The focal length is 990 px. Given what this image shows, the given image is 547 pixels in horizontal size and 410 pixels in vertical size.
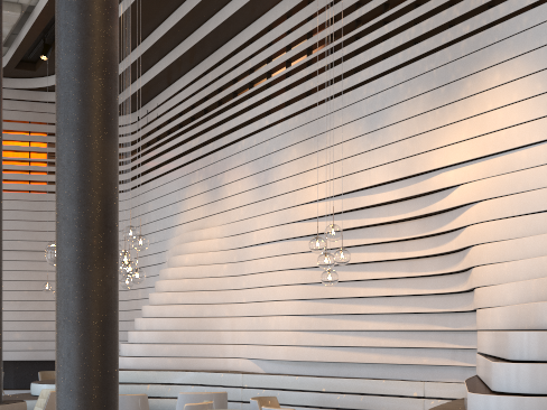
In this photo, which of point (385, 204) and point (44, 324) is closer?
point (385, 204)

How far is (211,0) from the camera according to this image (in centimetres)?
1296

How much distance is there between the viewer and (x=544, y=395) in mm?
5358

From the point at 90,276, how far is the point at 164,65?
984 centimetres

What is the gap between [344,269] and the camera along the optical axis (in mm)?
10769

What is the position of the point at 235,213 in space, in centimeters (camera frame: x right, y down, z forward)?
(-49, 12, 1324)

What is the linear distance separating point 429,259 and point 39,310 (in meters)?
11.0

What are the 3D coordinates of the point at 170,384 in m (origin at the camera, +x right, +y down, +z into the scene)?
(-1.35, 2.37, 13.00)

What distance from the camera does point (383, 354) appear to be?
412 inches

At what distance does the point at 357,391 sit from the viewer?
424 inches

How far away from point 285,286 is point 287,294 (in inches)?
4.2

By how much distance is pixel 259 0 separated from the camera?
1235 centimetres

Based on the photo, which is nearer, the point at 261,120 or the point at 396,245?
the point at 396,245

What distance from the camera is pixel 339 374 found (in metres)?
11.1

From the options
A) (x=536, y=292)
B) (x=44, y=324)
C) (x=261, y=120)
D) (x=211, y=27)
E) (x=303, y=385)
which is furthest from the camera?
(x=44, y=324)

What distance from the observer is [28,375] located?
18.5 m

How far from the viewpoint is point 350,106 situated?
10.4 m

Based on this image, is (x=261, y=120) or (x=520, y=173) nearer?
(x=520, y=173)

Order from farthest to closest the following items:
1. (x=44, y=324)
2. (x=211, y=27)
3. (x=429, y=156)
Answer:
1. (x=44, y=324)
2. (x=211, y=27)
3. (x=429, y=156)

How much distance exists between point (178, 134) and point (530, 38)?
8.93 m

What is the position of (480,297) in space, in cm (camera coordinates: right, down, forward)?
(170, 75, 800)

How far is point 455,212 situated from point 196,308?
5607mm

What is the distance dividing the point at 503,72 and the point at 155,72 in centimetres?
881
